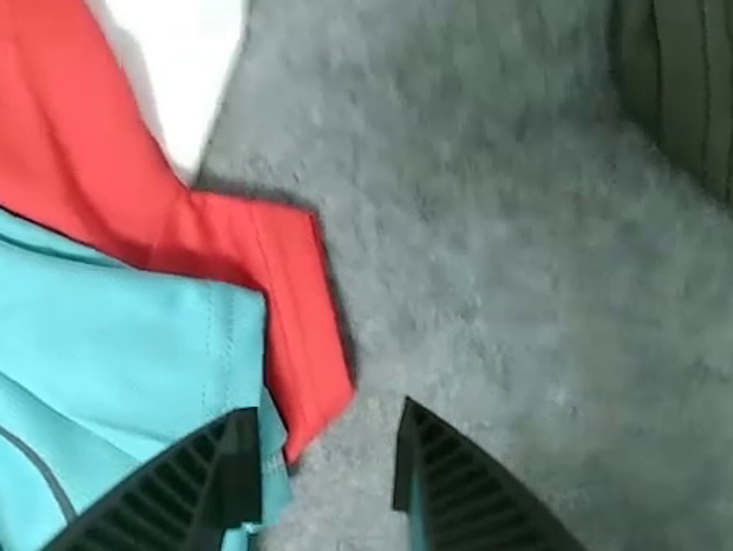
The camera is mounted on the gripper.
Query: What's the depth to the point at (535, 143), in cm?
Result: 23.3 centimetres
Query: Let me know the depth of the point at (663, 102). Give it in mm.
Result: 231 millimetres
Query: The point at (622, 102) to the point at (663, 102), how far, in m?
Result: 0.011 metres
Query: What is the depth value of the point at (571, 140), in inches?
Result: 9.2 inches
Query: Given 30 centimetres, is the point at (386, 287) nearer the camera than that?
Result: yes
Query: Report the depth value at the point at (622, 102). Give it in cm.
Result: 23.2 centimetres
